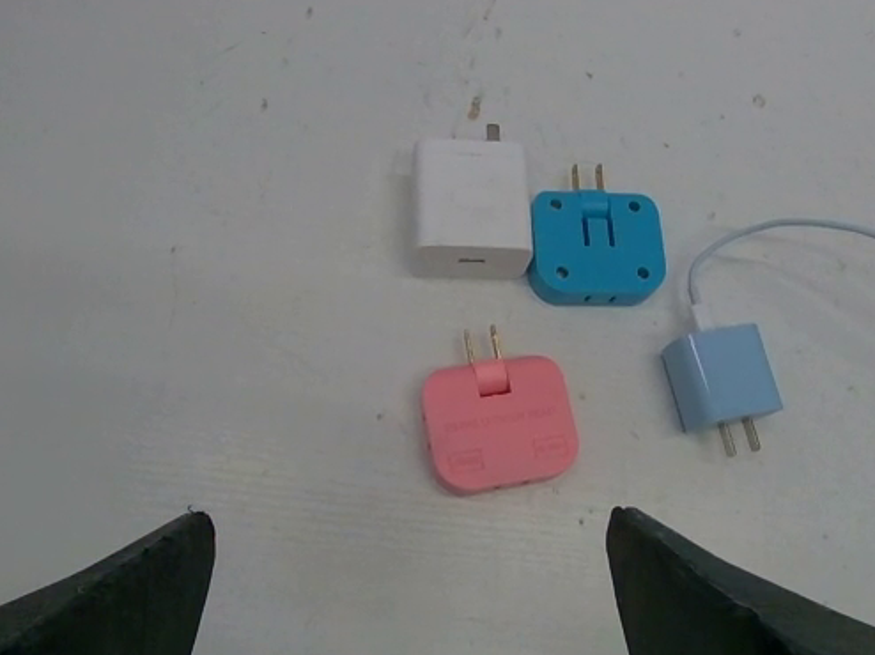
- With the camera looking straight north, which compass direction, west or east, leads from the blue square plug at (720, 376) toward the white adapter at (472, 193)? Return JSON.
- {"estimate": "west"}
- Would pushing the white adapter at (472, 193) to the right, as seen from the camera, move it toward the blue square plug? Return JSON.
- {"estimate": "yes"}
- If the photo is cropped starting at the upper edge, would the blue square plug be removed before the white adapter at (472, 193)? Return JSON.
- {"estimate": "no"}
